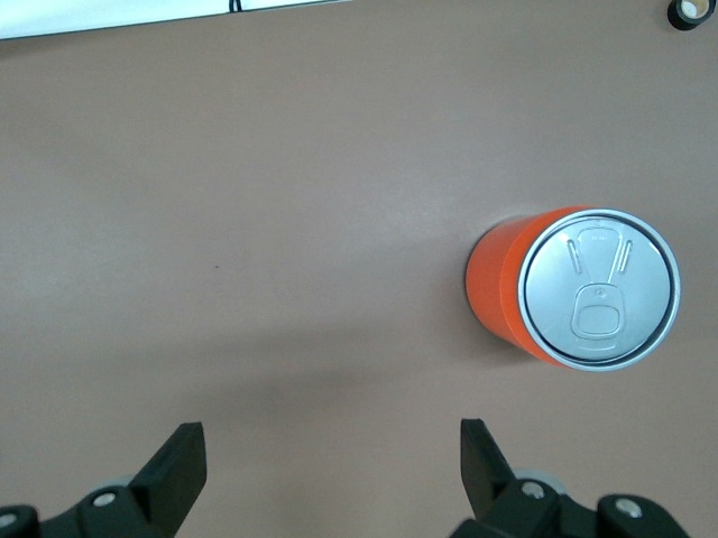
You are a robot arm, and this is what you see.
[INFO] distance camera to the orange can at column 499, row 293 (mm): 482
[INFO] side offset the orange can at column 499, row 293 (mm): 167 to the right
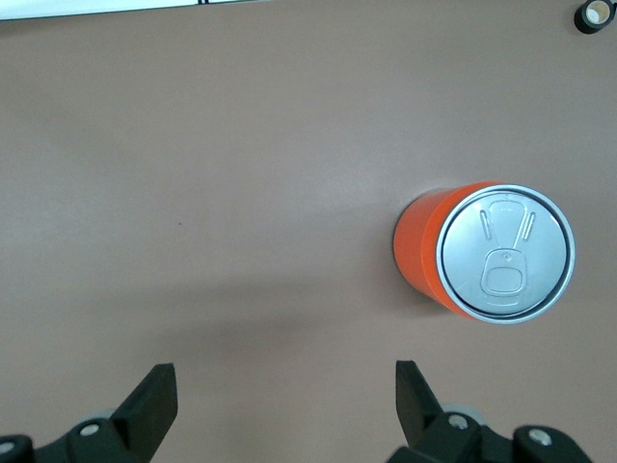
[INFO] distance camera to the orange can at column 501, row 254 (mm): 437
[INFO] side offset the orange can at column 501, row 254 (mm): 238 to the right
